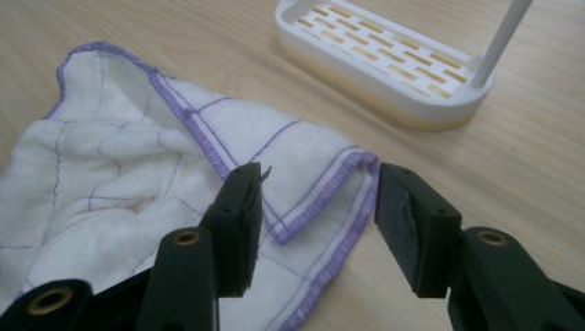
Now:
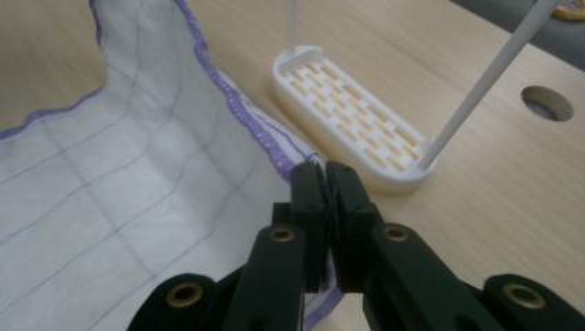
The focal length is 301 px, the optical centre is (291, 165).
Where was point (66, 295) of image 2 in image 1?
hidden
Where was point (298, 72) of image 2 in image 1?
[305, 18]
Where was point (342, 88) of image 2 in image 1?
[359, 25]
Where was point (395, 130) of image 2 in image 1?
[431, 56]
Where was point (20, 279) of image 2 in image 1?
hidden
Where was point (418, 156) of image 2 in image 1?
[466, 78]
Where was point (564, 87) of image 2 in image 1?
out of view
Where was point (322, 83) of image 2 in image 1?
[334, 24]
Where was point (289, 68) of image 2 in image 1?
[294, 16]
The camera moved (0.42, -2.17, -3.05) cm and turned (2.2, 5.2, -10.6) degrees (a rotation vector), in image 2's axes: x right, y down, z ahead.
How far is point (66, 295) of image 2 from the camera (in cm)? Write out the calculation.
Same point in image 1: hidden, so can't triangulate
Estimated depth ≈ 18.1 cm
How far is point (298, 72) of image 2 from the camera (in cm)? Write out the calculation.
Same point in image 1: (305, 18)
Lens distortion: small
With the camera's turn undone = (305, 18) rotated by (-2.2, -5.2, 10.6) degrees = (303, 35)
Shift in y = 35 - 72 = -37 px
Pixels from centre = 35 - 165 = -130 px
Depth = (focal length · move down - pixels from centre · move ahead) / shift = (301 · (-2.17) - (-130) · (-3.05)) / (-37) = (-653.17 - 396.5) / (-37) = -1049.67 / (-37) = 28.4 cm
